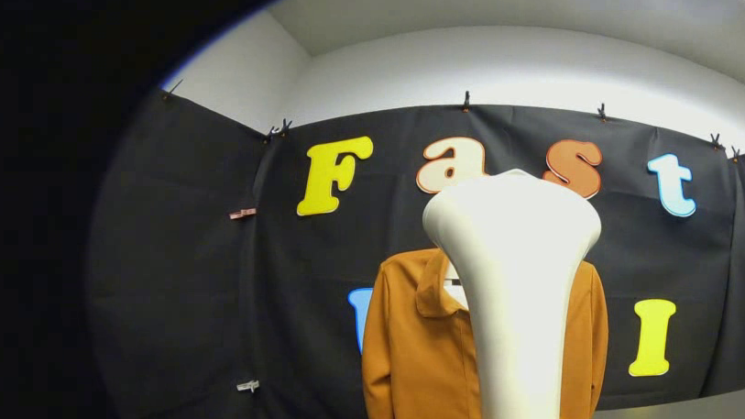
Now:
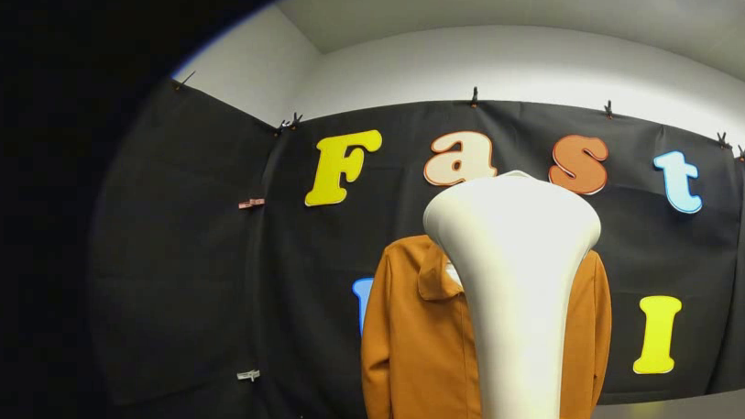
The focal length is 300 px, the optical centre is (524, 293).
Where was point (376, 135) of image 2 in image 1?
[367, 141]
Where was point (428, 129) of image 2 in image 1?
[420, 135]
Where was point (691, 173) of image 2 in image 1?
[685, 176]
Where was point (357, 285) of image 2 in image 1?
[354, 295]
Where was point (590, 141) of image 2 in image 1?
[584, 145]
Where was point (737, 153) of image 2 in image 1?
[730, 154]
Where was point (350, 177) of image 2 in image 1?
[342, 185]
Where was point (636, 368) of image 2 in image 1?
[632, 370]
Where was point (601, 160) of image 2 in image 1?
[595, 165]
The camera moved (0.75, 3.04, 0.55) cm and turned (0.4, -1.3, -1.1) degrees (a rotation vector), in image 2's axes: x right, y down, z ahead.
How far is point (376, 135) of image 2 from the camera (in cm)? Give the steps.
In image 1: (367, 141)
Lens distortion: too large to triangulate
Estimated depth ≈ 80.7 cm
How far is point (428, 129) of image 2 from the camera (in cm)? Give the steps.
In image 1: (420, 135)
Lens distortion: too large to triangulate
Estimated depth ≈ 83.2 cm
